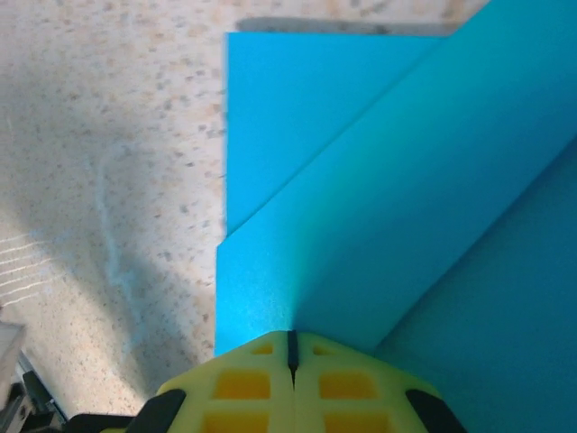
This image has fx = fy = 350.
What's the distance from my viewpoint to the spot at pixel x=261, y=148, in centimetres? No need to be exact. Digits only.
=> 9
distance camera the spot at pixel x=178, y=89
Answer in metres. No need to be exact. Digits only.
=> 0.11
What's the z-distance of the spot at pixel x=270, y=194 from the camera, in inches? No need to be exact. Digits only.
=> 4
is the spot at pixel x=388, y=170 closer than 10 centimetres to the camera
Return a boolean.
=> true
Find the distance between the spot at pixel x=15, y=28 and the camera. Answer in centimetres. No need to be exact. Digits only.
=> 19
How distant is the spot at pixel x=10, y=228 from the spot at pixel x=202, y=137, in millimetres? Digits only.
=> 320
